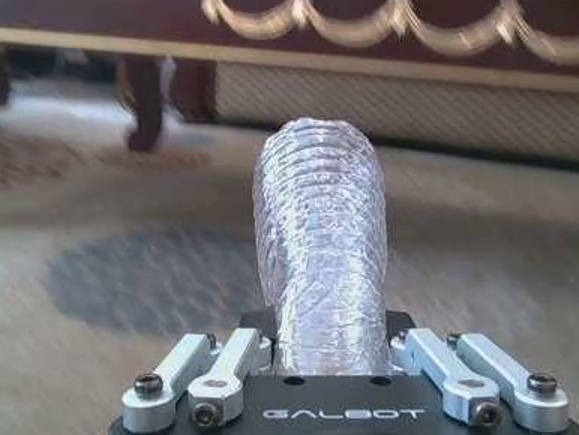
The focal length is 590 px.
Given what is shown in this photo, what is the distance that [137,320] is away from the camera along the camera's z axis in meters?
0.711

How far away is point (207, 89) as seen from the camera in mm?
1949

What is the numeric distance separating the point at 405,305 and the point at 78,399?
0.429 m

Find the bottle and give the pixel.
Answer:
[320,246]

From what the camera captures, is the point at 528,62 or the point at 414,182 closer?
the point at 528,62

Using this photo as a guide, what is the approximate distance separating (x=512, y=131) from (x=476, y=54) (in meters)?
1.173

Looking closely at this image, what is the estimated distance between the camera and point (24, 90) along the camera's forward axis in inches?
96.98

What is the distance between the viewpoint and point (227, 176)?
1.380 m

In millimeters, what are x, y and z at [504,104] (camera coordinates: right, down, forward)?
(624, -329, 1683)

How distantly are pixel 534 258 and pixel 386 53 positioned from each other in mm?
541

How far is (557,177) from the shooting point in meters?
1.603

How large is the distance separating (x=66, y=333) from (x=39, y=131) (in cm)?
121.6

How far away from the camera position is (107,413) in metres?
0.546

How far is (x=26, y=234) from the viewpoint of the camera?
94.8cm

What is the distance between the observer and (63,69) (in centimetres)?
296.6

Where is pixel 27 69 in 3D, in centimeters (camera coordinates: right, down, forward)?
(-132.1, -74.8, 293.6)

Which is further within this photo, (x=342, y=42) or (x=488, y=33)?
(x=342, y=42)

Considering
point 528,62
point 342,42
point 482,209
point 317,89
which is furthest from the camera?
point 317,89
